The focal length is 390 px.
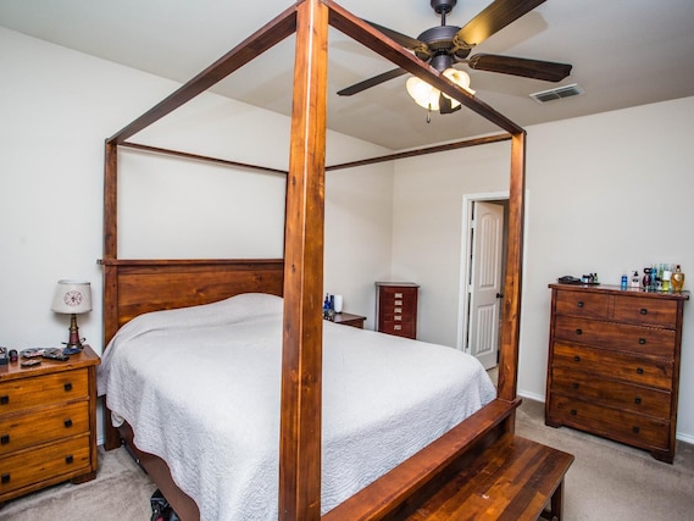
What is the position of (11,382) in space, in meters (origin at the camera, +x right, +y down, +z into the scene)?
(-1.75, 0.64, 2.05)

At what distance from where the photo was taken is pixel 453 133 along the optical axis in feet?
13.8

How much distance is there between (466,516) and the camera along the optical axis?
1.41 m

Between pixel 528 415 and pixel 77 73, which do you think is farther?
pixel 528 415

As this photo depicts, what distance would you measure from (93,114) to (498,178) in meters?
3.65

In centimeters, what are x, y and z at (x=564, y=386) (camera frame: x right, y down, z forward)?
(181, 105, 318)

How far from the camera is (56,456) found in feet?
7.22

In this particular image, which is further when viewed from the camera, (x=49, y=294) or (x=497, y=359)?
(x=497, y=359)

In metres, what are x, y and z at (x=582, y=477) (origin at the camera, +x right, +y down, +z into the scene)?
(1.55, 1.43, 2.51)

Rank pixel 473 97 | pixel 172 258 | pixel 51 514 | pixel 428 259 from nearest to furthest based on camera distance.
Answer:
pixel 473 97 → pixel 51 514 → pixel 172 258 → pixel 428 259

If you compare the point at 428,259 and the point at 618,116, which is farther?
the point at 428,259

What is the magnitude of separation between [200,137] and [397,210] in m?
2.65

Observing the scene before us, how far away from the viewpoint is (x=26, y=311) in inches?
96.6

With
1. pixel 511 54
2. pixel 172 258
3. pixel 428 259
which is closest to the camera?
pixel 511 54

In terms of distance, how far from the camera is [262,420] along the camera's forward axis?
139 cm

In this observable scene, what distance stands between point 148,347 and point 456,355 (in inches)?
71.1

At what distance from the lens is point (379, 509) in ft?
4.13

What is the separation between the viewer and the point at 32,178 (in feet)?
8.06

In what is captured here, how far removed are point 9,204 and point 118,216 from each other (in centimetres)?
59

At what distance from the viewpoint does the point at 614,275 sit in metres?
3.36

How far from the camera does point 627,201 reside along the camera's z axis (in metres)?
3.29

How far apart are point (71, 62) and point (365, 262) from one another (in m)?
3.23

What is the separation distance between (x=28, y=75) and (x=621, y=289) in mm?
4348
